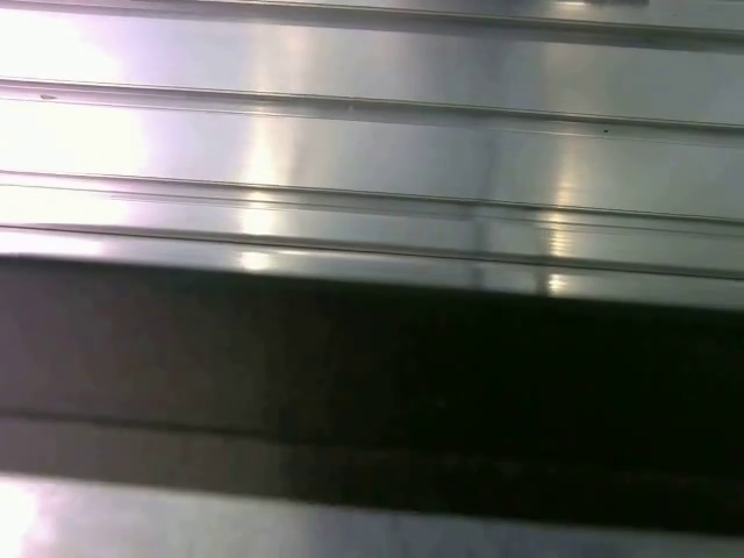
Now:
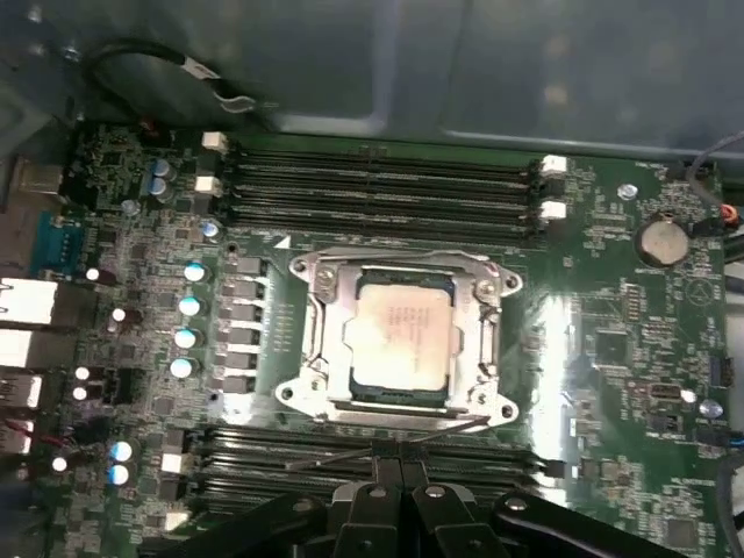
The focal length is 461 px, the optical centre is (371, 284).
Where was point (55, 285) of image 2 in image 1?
out of view
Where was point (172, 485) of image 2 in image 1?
out of view
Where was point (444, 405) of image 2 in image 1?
out of view
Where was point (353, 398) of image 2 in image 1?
out of view
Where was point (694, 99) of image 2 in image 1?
out of view
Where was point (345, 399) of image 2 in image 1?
out of view
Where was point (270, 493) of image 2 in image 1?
out of view
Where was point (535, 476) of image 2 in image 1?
out of view
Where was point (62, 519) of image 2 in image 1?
out of view
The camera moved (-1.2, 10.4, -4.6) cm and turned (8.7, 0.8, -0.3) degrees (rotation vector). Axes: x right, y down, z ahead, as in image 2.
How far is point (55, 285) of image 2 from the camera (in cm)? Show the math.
In image 1: out of view, so can't triangulate
Depth by eye ≈ 18.0 cm
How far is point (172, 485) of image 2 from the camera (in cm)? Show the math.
In image 1: out of view, so can't triangulate
Depth by eye ≈ 17.7 cm
